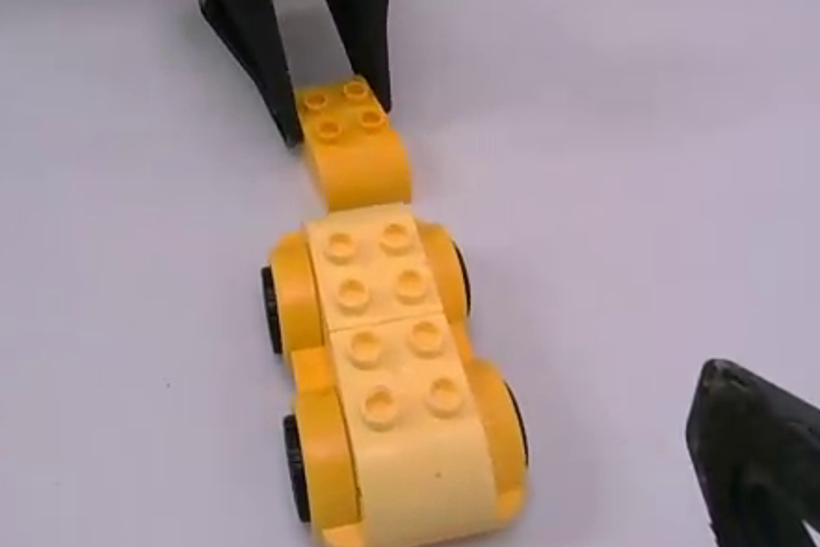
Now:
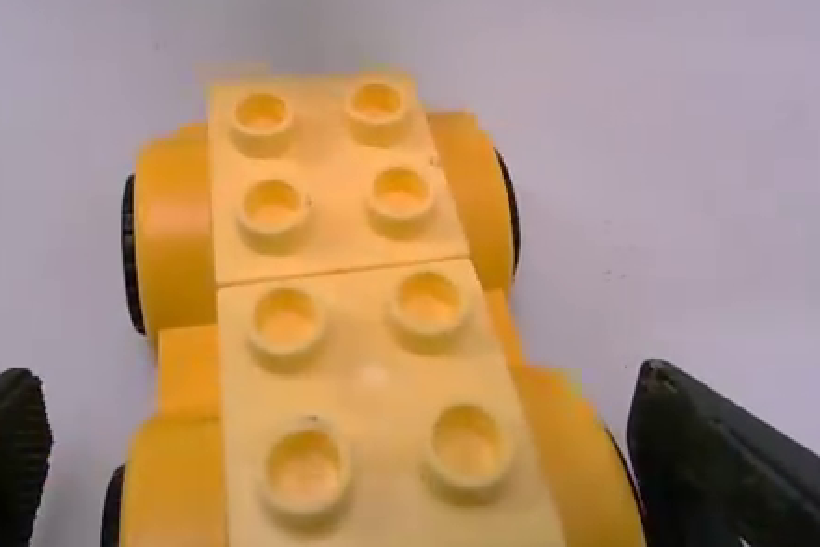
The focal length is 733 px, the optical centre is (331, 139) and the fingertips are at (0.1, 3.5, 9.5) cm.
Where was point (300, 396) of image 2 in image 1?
[375, 378]
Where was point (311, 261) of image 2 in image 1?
[372, 318]
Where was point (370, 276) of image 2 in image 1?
[399, 323]
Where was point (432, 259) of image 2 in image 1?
[426, 314]
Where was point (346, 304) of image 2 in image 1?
[390, 337]
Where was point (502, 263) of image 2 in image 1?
[461, 308]
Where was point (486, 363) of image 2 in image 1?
[452, 361]
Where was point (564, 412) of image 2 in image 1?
[486, 379]
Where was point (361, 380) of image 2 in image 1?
[400, 370]
